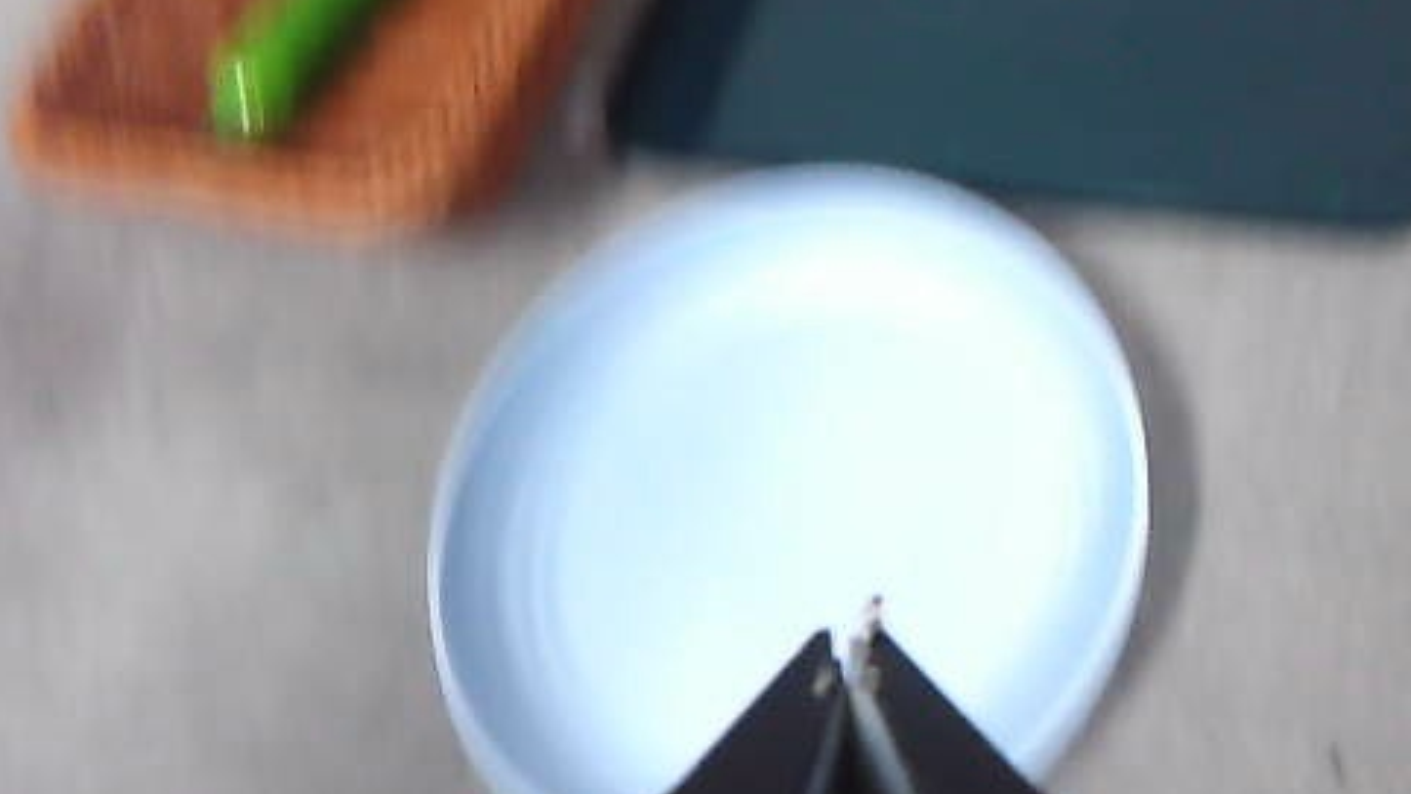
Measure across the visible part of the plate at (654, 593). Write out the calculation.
True size ≈ 20.4 cm
Edge pixels: (428, 559), (1143, 433)
Size in pixels = √((1143 - 428)² + (559 - 433)²) = 726 px
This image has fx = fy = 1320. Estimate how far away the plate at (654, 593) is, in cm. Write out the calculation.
Distance from the camera = focal length · true size / size in pixels = 1320 · 20.4 / 726 = 37.1 cm
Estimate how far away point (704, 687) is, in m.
0.358
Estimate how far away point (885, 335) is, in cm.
38.6
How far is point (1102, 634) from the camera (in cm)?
33.1
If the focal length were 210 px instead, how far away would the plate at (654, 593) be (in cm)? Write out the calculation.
Distance from the camera = focal length · true size / size in pixels = 210 · 20.4 / 726 = 5.9 cm
